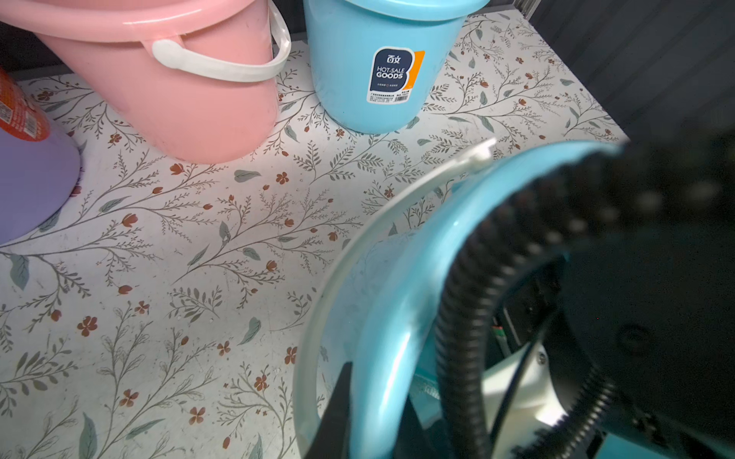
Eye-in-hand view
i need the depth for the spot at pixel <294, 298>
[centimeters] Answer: Roughly 28.4 cm
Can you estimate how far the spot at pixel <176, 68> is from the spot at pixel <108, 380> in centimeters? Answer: Roughly 26.3 cm
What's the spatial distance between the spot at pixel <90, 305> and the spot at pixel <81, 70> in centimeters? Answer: Roughly 20.1 cm
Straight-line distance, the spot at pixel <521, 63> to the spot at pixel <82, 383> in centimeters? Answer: Roughly 75.2 cm
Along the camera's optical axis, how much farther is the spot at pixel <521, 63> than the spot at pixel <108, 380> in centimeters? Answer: Roughly 26.3 cm
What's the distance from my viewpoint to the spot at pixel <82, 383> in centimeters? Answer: Roughly 23.2 cm
